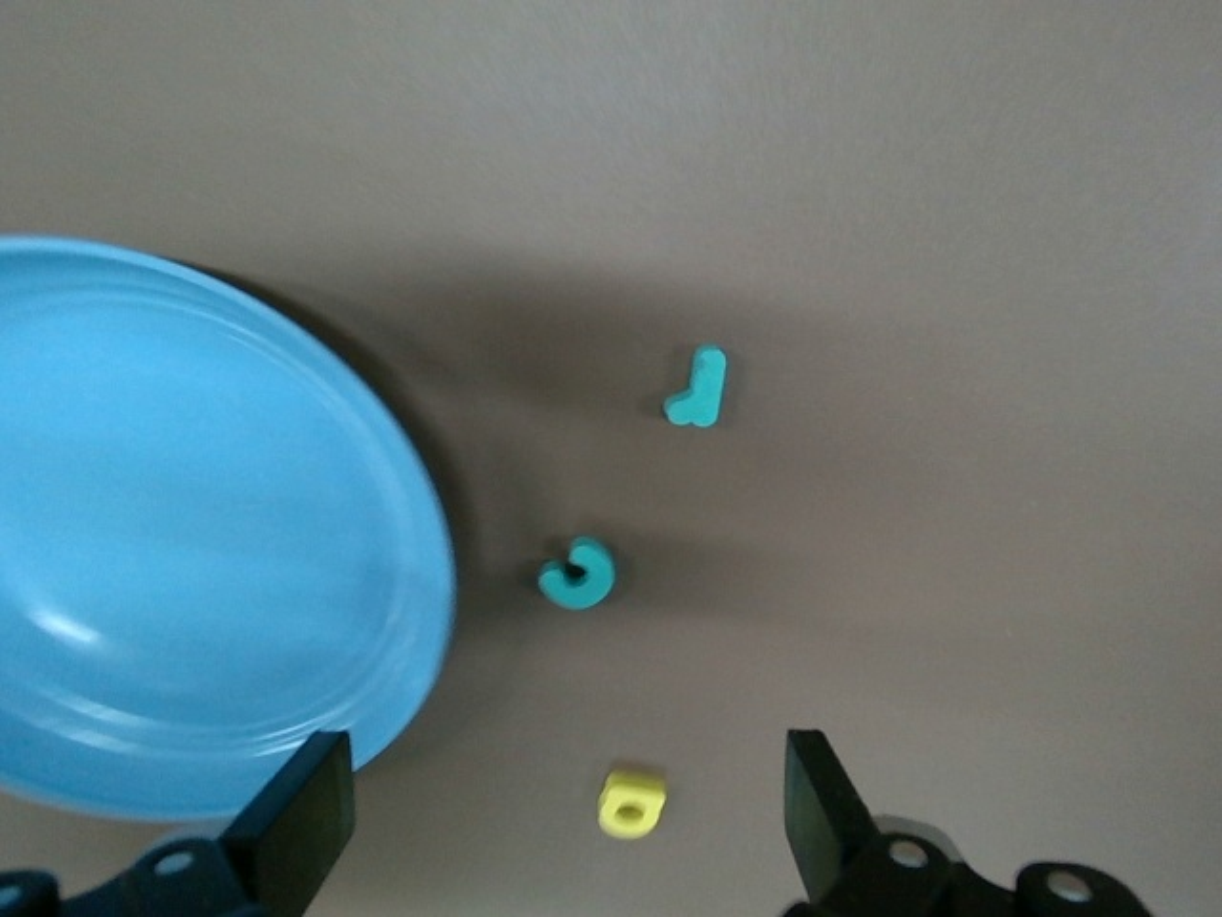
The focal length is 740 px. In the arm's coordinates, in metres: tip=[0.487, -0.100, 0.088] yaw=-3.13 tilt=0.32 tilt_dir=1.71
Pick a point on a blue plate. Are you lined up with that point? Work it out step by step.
Blue plate: at (212, 535)
Going straight down, the gripper lands at: (573, 543)
Gap right in the picture: about -0.119 m
Gap up in the picture: about 0.007 m
Picture right, in the arm's axes = (cos(yaw), sin(yaw)) = (cos(-3.13), sin(-3.13)) = (-1.000, -0.012)
Picture up, in the arm's axes = (-sin(yaw), cos(yaw)) = (0.012, -1.000)
Move = gap right * picture right + gap up * picture up = -0.119 * (-1.000, -0.012) + 0.007 * (0.012, -1.000) = (0.119, -0.006) m
Target = tip + move = (0.487, -0.100) + (0.119, -0.006) = (0.606, -0.106) m
Length of the move = sqrt(0.119^2 + (-0.006)^2) = 0.119 m
Lined up (within 0.02 m)? 0.119 >= 0.02, so no
